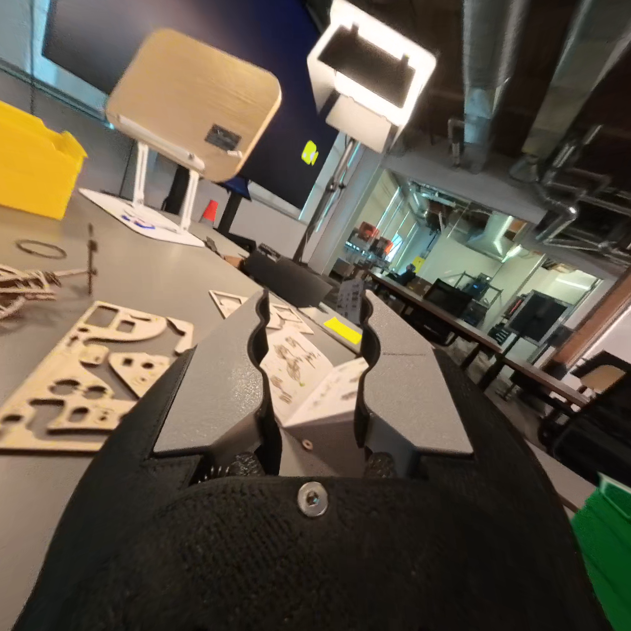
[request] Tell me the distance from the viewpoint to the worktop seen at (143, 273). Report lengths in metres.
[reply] roughly 0.366 metres
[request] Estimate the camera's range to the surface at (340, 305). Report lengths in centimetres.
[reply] roughly 263.3 centimetres
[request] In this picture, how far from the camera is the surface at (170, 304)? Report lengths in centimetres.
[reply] roughly 33.0 centimetres
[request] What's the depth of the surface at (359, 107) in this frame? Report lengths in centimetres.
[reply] roughly 70.7 centimetres
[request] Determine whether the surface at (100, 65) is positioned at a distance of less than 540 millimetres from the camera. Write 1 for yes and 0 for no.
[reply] 0
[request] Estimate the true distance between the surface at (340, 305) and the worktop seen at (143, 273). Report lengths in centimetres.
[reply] roughly 231.9 centimetres
